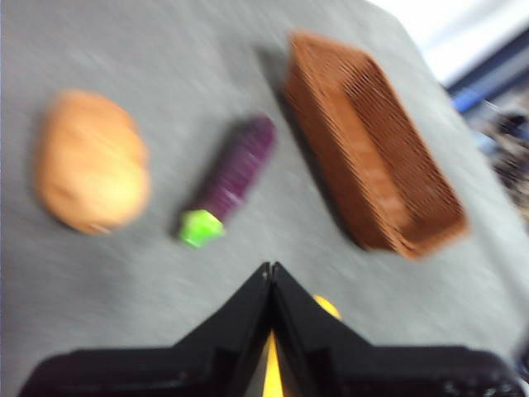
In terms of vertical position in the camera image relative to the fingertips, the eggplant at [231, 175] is further up.
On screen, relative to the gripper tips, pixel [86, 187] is higher.
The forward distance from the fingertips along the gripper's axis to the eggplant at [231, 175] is 0.185 m.
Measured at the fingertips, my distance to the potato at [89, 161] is 0.152 m.
